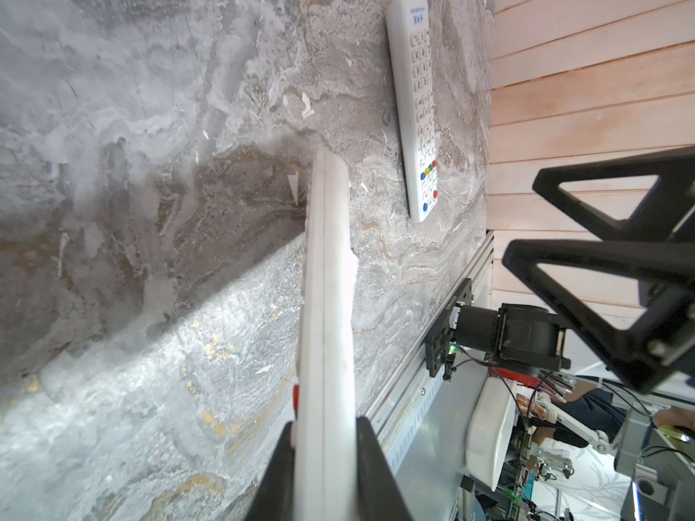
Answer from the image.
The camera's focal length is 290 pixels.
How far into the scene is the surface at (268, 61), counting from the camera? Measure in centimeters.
16.3 cm

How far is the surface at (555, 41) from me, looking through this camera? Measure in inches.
22.2 in

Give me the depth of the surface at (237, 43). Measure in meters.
0.147 m

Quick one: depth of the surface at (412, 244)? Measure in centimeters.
34.8 cm

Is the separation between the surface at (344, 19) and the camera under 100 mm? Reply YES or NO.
NO

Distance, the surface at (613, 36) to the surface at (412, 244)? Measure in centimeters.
51.9 cm

